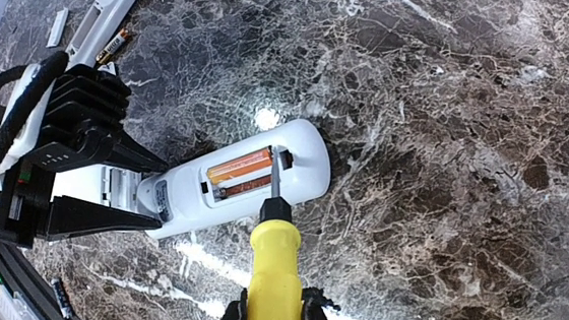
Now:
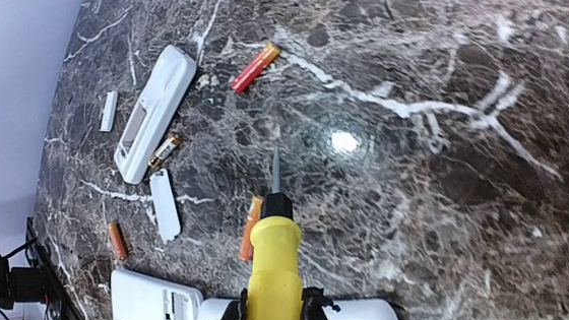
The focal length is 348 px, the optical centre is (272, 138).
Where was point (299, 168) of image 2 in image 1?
[237, 38]
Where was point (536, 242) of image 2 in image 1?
[440, 77]
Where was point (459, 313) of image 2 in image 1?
[380, 140]
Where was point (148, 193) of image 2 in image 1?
hidden
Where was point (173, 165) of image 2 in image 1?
[120, 58]
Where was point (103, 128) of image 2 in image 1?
[49, 44]
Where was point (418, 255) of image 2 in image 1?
[340, 93]
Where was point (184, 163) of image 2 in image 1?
[131, 54]
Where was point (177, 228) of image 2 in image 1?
hidden
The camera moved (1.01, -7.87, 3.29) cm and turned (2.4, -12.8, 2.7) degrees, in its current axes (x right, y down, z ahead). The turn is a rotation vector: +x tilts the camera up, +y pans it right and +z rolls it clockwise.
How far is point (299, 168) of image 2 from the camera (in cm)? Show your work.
Same point in image 1: (237, 38)
Lens distortion: small
Corrected for the turn = (237, 38) rotated by (-2.4, 12.8, -2.7) degrees = (311, 53)
Parallax in y = 53 − 168 = -115 px
Pixels from centre = 53 − 138 = -85 px
Depth = (focal length × move down − pixels from centre × move ahead) ÷ parallax = (348 × (-7.87) − (-85) × 3.29) ÷ (-115) = (-2738.76 − (-279.65)) ÷ (-115) = -2459.11 ÷ (-115) = 21.4 cm
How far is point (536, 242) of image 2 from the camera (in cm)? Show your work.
Same point in image 1: (440, 77)
Lens distortion: too large to triangulate
Depth ≈ 12.0 cm
